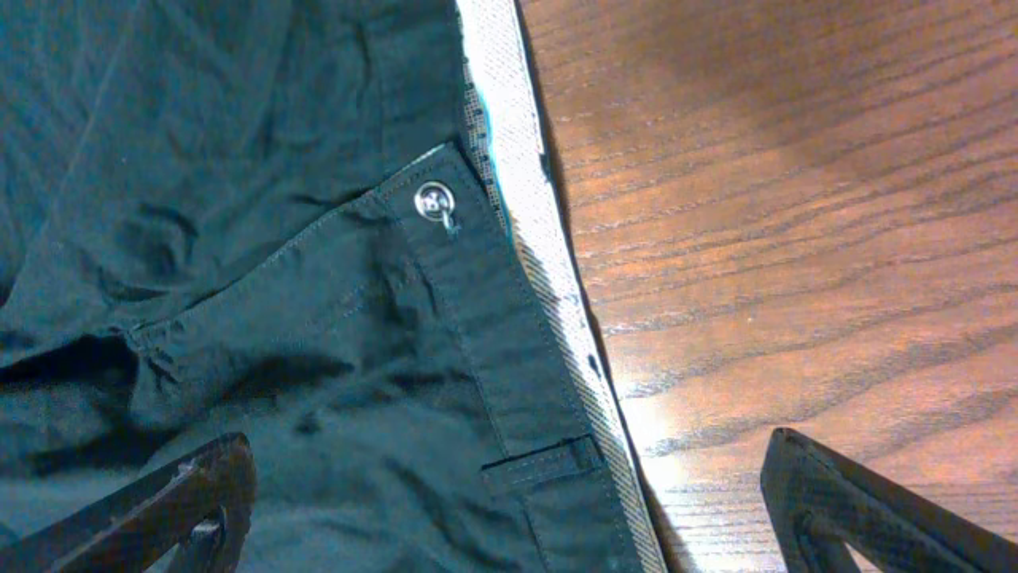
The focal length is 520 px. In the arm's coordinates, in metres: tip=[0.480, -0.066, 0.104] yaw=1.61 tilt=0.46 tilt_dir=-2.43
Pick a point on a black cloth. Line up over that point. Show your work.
Black cloth: at (242, 295)
Spot straight below the gripper: (590, 356)
Gap right in the image ≈ -0.158 m
Gap up in the image ≈ 0.019 m
Image right, in the arm's axes = (cos(yaw), sin(yaw)) = (cos(1.61), sin(1.61)) = (-0.039, 0.999)
Image up, in the arm's axes = (-sin(yaw), cos(yaw)) = (-0.999, -0.039)
Move = gap right × image right + gap up × image up = -0.158 × (-0.039, 0.999) + 0.019 × (-0.999, -0.039) = (-0.013, -0.159) m
New position = tip + move = (0.480, -0.066) + (-0.013, -0.159) = (0.467, -0.225) m
Distance to move = √((-0.013)² + (-0.159)²) = 0.160 m
Lined up already (within 0.02 m)? 0.160 ≥ 0.02, so no
